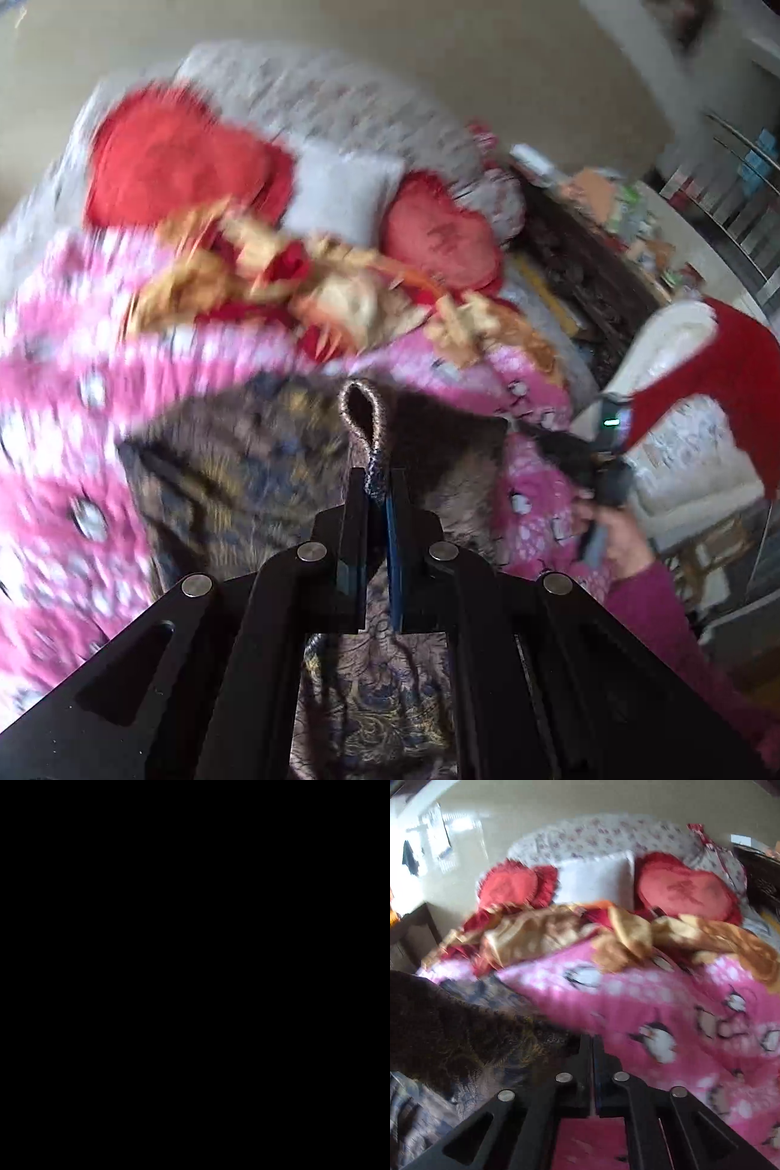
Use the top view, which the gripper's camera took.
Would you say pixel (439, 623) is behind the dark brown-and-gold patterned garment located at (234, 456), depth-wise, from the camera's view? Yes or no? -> No.
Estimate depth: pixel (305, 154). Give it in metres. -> Pixel (305, 154) sits 0.672 m from the camera.
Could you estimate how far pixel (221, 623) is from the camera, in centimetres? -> Looking through the camera, pixel (221, 623) is about 6.0 cm away.
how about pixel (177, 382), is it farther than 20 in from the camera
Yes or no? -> No.
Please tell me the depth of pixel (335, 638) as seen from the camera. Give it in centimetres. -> Pixel (335, 638) lies at roughly 30.3 cm from the camera.
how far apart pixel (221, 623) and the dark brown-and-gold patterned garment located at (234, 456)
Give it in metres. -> Pixel (221, 623) and the dark brown-and-gold patterned garment located at (234, 456) are 0.287 m apart.
